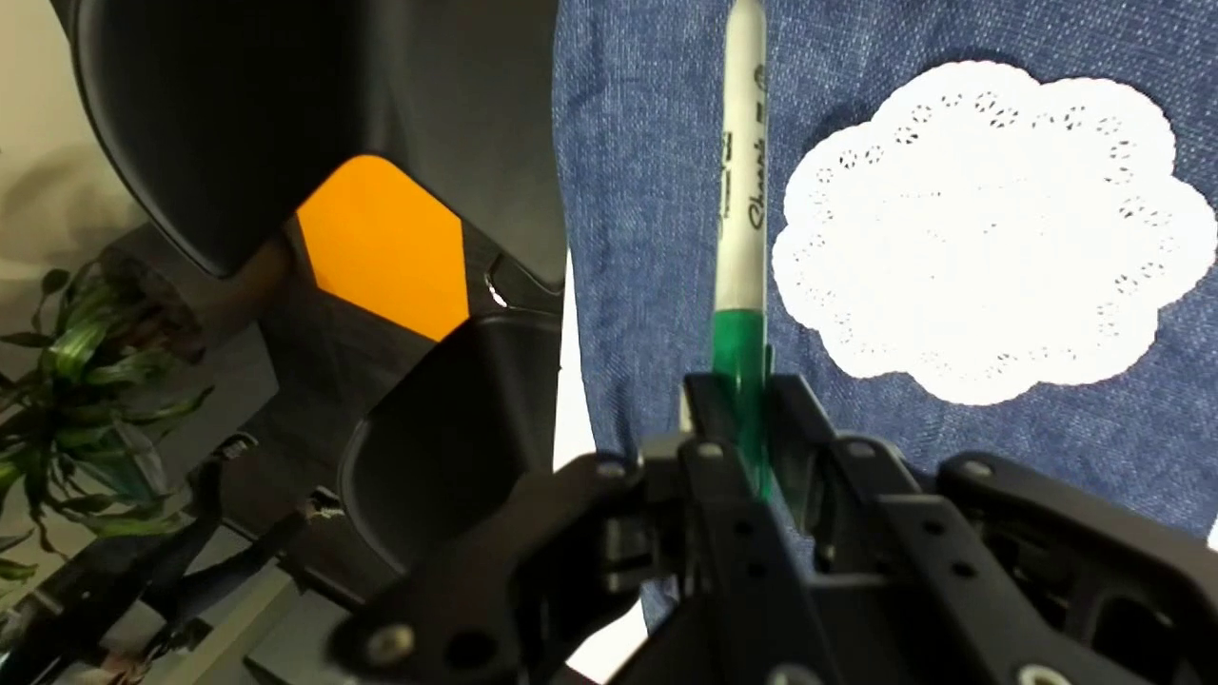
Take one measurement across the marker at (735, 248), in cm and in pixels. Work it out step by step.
Actual size ≈ 1.1 cm
Edge pixels: (717, 248), (765, 248)
Size in pixels = 765 - 717 = 48 px
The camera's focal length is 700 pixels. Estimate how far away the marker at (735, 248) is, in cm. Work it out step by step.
Distance from the camera = focal length · actual size / size in pixels = 700 · 1.1 / 48 = 16.0 cm
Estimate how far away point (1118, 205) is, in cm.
40.3
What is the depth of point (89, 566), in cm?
247.6
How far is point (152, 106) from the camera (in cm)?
71.3
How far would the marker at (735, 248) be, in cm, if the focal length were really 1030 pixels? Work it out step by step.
Distance from the camera = focal length · actual size / size in pixels = 1030 · 1.1 / 48 = 23.6 cm
